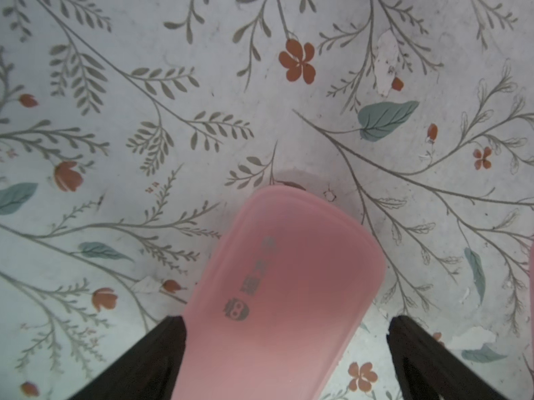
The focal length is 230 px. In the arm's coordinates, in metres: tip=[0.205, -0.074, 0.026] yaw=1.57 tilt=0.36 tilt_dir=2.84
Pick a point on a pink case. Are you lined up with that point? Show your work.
Pink case: pixel (287, 288)
Where the gripper would land: (289, 300)
Offset right in the image ≈ -0.001 m
Offset up in the image ≈ 0.006 m
Image right, in the arm's axes = (cos(yaw), sin(yaw)) = (cos(1.57), sin(1.57)) = (0.001, 1.000)
Image up, in the arm's axes = (-sin(yaw), cos(yaw)) = (-1.000, 0.001)
Move = offset right * image right + offset up * image up = -0.001 * (0.001, 1.000) + 0.006 * (-1.000, 0.001) = (-0.006, -0.001) m
Target = tip + move = (0.205, -0.074) + (-0.006, -0.001) = (0.199, -0.075) m
Length of the move = sqrt((-0.006)^2 + (-0.001)^2) = 0.006 m
Lined up (within 0.02 m)? 0.006 < 0.02, so yes
